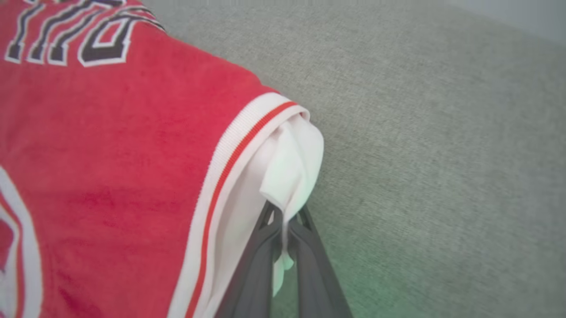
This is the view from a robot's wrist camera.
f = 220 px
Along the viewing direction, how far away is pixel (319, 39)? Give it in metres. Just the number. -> 0.170
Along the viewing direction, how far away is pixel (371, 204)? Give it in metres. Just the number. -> 0.122
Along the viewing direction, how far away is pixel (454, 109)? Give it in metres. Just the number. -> 0.141
